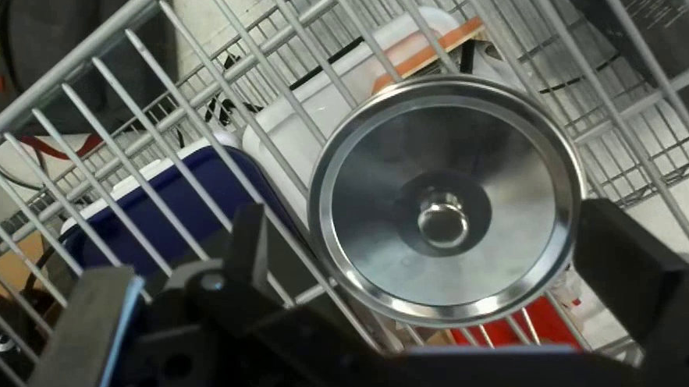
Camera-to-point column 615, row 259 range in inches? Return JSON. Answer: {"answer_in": 5.8}
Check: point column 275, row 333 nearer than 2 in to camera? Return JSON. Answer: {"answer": false}
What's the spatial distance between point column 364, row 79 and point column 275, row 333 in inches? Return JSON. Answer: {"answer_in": 22.3}
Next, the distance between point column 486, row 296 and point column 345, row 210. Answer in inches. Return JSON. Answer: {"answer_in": 2.6}
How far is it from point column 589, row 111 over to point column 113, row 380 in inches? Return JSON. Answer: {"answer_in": 34.7}
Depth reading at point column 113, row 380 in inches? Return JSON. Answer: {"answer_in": 3.7}
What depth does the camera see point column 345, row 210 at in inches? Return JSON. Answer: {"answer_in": 9.0}
